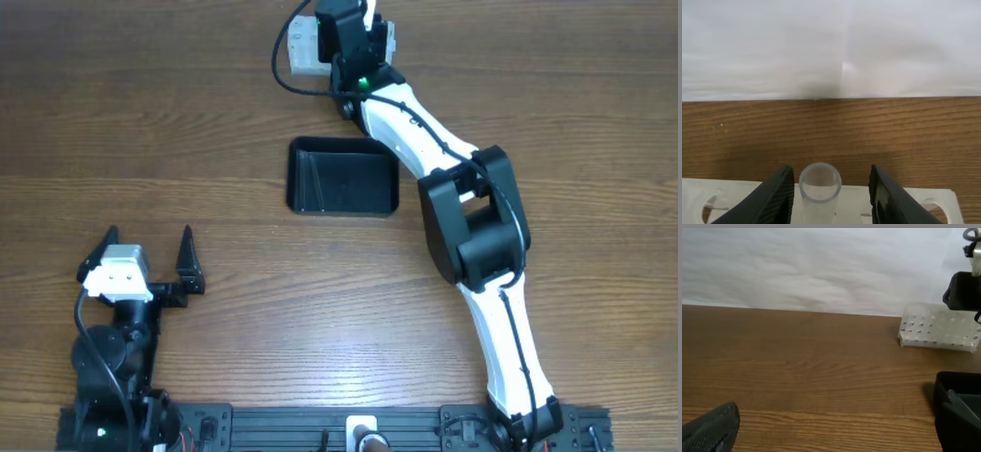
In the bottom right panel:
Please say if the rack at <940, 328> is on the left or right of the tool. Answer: right
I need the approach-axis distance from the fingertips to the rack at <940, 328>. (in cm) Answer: 35.8 cm
